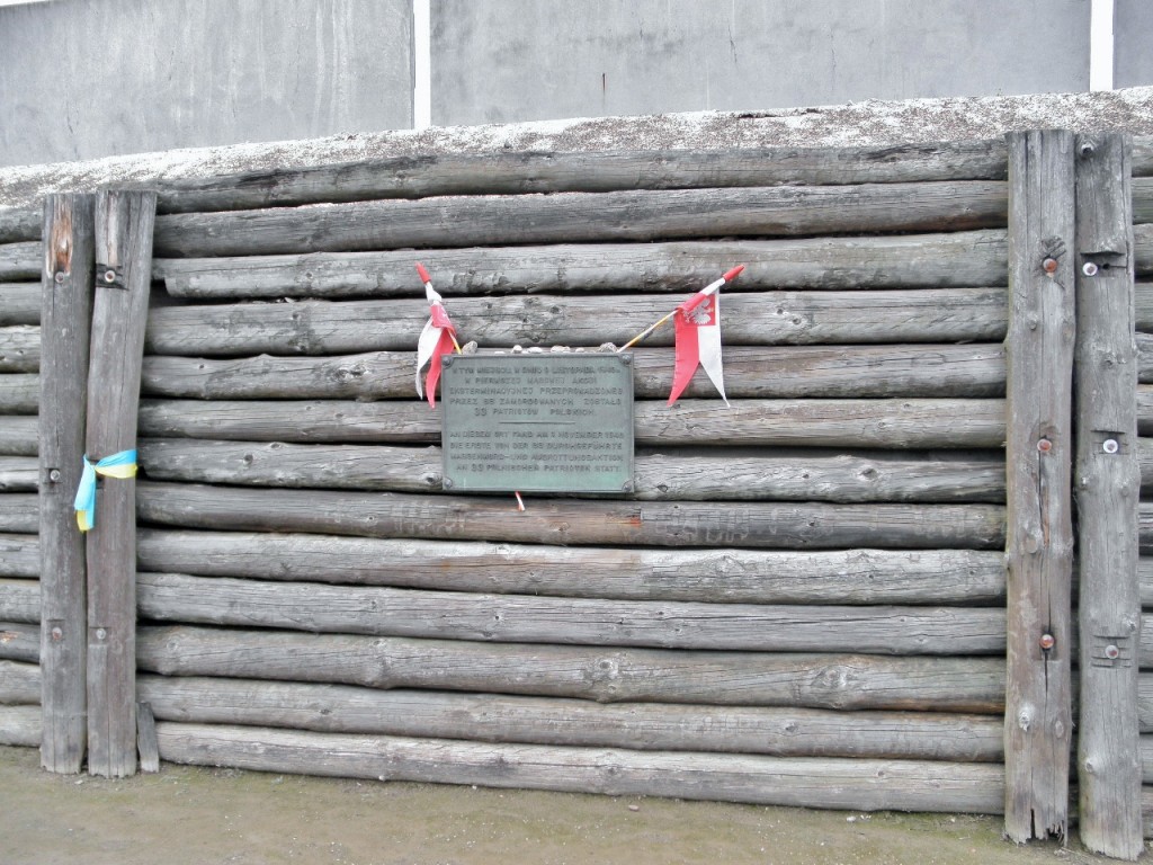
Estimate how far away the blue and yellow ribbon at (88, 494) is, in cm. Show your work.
Edges: (136, 451), (77, 524)
Actual span ≈ 45.8 cm
Span in pixels = √((136 - 77)² + (524 - 451)²) = 94 px
Focal length ≈ 870 px
Depth = focal length · actual span / span in pixels = 870 · 45.8 / 94 = 423.9 cm
